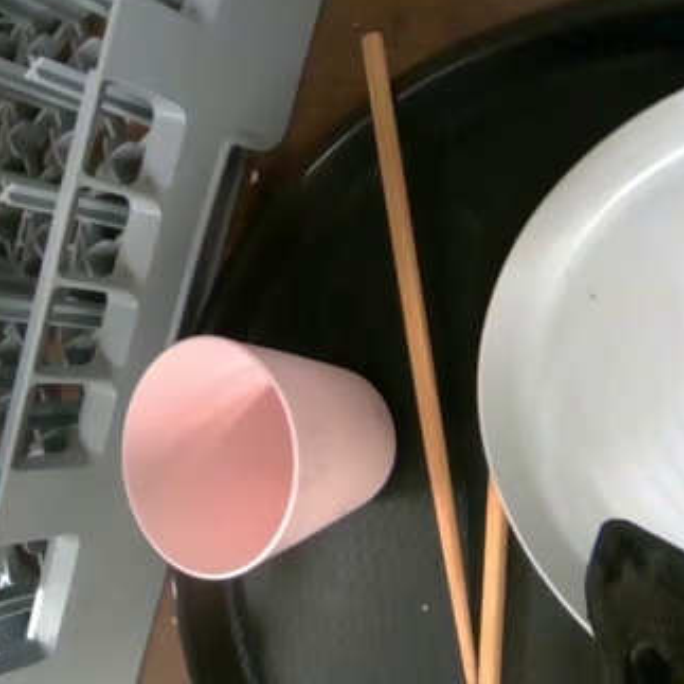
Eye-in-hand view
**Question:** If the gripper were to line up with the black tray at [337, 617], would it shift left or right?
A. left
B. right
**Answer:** B.

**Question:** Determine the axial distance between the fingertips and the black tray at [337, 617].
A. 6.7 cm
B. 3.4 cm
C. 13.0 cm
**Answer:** C.

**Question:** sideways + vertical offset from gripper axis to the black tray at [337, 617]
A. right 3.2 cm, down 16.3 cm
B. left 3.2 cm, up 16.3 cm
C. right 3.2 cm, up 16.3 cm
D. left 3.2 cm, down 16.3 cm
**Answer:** A.

